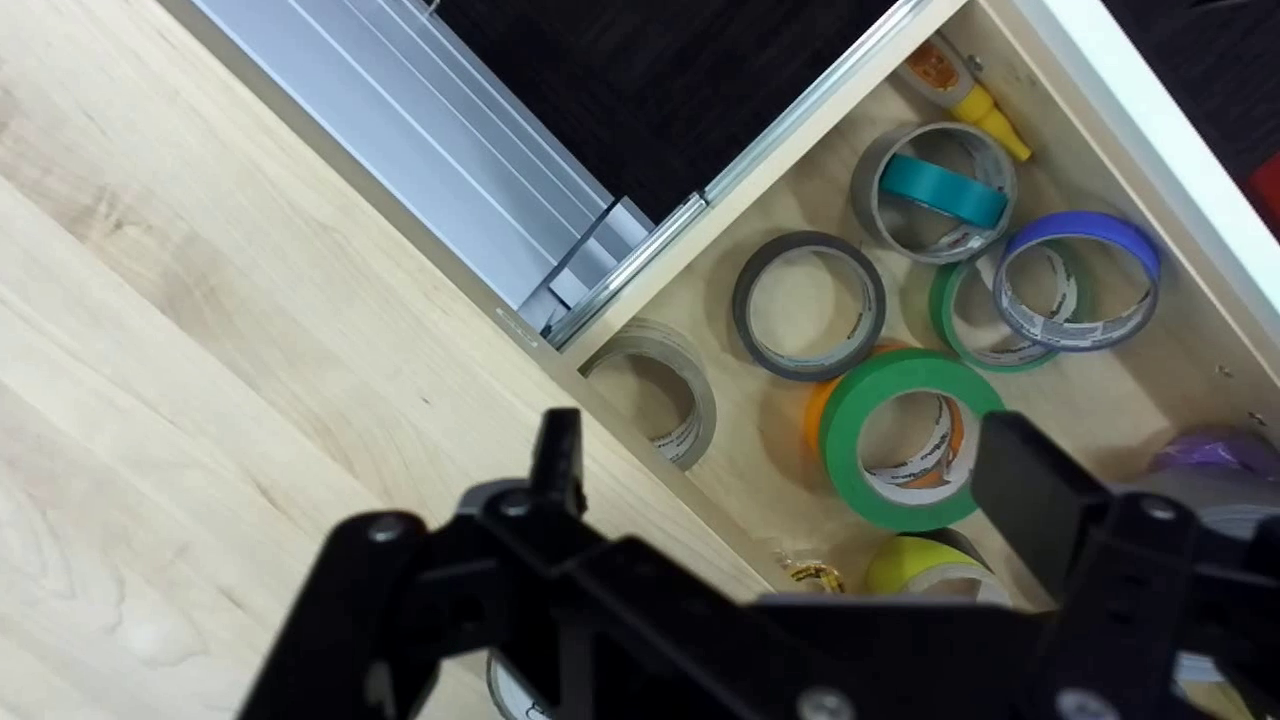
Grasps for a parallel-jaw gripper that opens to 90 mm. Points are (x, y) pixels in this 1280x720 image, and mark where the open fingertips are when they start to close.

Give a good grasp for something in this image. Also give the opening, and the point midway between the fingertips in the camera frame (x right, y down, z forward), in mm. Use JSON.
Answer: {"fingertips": [[827, 334], [878, 412]], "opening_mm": 65, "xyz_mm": [136, 8, 480]}

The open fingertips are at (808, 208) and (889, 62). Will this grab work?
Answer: No

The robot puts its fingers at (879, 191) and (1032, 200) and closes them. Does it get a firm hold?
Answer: No

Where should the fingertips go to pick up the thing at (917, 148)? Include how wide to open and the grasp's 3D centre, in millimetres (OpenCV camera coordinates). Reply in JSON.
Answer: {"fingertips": [[916, 269], [958, 112]], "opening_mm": 90, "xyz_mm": [169, -99, 426]}

